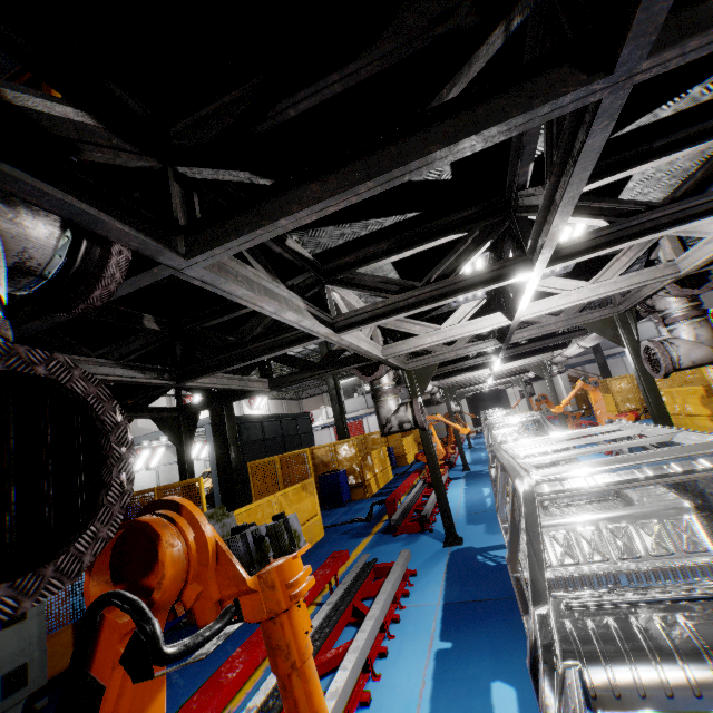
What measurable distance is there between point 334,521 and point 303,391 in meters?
35.4

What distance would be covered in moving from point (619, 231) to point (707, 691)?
117 inches

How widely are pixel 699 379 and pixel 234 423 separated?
16.9m

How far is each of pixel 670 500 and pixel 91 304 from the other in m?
5.05

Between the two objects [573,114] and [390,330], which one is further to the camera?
[390,330]

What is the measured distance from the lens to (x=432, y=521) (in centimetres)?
831

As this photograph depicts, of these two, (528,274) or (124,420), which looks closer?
(124,420)

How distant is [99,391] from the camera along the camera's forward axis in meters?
1.02

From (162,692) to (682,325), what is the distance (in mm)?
6780

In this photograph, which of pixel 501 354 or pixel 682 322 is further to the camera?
pixel 501 354

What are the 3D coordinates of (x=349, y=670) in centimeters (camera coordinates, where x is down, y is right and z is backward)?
(280, -6, -318)

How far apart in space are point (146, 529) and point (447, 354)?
6578mm

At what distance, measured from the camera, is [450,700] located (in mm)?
3090

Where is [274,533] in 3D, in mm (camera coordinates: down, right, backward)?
(705, -327, -1423)

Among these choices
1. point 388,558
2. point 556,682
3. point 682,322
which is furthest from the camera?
point 388,558

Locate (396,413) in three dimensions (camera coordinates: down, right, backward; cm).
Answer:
(100, 69, -623)

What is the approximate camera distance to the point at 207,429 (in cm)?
1588

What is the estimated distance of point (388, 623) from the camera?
4.37 meters

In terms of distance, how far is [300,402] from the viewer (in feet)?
149

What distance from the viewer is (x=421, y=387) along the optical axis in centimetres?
732

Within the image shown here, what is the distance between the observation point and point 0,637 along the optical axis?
4.23 m

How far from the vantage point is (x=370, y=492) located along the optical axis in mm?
13547

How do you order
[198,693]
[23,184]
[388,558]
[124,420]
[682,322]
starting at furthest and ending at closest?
[388,558] > [682,322] > [198,693] > [23,184] > [124,420]
